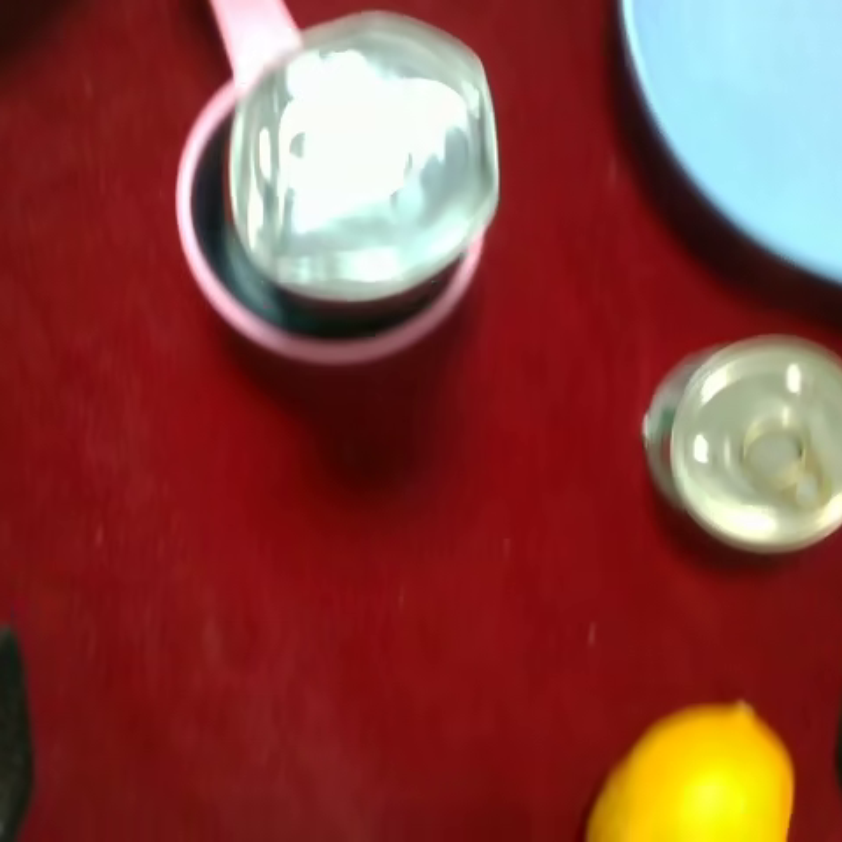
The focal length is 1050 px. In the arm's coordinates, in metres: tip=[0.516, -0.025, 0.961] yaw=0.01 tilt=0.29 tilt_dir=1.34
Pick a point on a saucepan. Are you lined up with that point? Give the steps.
Saucepan: at (214, 262)
Where the gripper would land: (362, 443)
Gap right in the picture ≈ -0.042 m
Gap up in the picture ≈ 0.058 m
Picture right, in the arm's axes = (cos(yaw), sin(yaw)) = (cos(0.01), sin(0.01)) = (1.000, 0.010)
Picture up, in the arm's axes = (-sin(yaw), cos(yaw)) = (-0.010, 1.000)
Move = gap right × picture right + gap up × picture up = -0.042 × (1.000, 0.010) + 0.058 × (-0.010, 1.000) = (-0.043, 0.058) m
Goal = tip + move = (0.516, -0.025) + (-0.043, 0.058) = (0.473, 0.033) m
Length of the move = √((-0.043)² + 0.058²) = 0.072 m
Lined up (within 0.02 m)? 0.072 ≥ 0.02, so no
